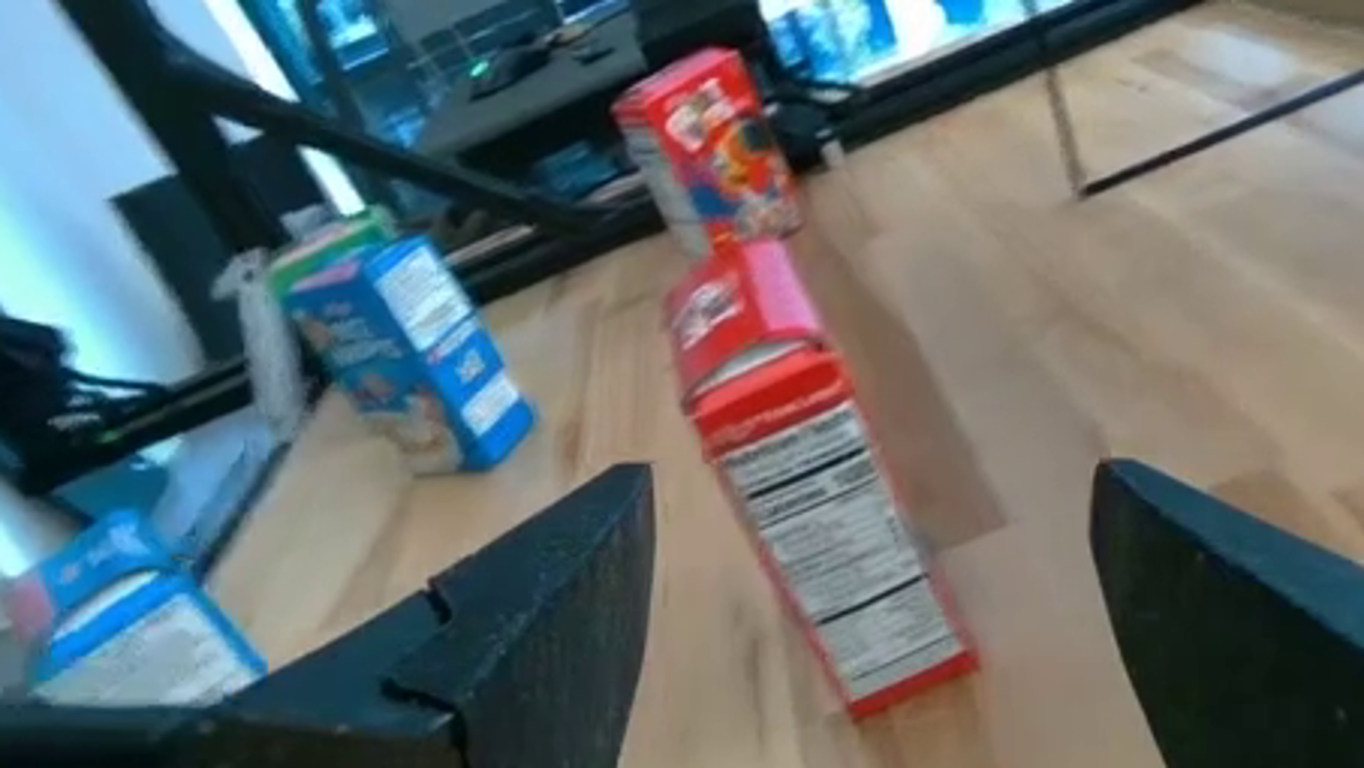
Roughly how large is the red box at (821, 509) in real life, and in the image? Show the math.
Physical span ≈ 13.9 cm
Edge pixels: (707, 262), (906, 694)
Span in the image = √((906 − 707)² + (694 − 262)²) = 476 px
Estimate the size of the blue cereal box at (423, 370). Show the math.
Physical span ≈ 12.7 cm
Edge pixels: (343, 257), (489, 464)
Span in the image = √((489 − 343)² + (464 − 257)²) = 253 px
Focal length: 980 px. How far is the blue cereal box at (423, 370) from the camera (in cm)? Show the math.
Distance from the camera = focal length × physical span ÷ span in the image = 980 × 12.7 ÷ 253 = 49.2 cm
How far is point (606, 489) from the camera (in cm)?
9.9
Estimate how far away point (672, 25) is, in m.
0.667
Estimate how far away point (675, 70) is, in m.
0.594
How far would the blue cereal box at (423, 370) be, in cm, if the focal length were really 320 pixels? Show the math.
Distance from the camera = focal length × physical span ÷ span in the image = 320 × 12.7 ÷ 253 = 16.1 cm
